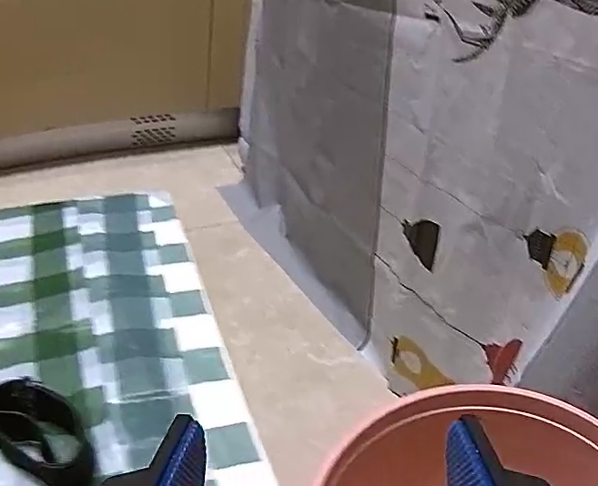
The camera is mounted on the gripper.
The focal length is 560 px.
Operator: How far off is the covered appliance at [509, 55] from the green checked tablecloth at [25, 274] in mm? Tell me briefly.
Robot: ~419 mm
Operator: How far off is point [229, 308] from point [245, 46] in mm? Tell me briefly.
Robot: ~619 mm
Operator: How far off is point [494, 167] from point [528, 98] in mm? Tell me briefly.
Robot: ~76 mm
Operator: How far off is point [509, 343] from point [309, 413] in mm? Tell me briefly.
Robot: ~288 mm
